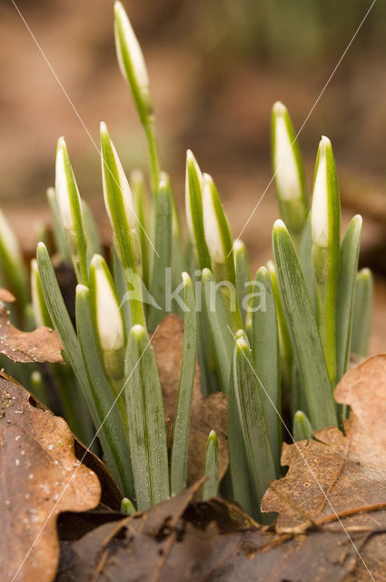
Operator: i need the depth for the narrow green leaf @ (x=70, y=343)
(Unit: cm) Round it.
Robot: Somewhere near 22 cm.
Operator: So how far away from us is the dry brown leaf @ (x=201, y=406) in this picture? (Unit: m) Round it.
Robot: Its depth is about 0.23 m.
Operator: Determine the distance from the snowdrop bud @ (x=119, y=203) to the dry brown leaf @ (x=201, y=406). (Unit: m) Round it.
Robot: My estimate is 0.05 m.
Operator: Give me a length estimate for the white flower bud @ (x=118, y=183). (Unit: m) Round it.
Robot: Roughly 0.02 m at its longest.
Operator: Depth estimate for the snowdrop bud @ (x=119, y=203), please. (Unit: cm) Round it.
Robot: The camera is 21 cm from the snowdrop bud @ (x=119, y=203).
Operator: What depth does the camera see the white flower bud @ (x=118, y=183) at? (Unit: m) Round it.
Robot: That's 0.21 m.
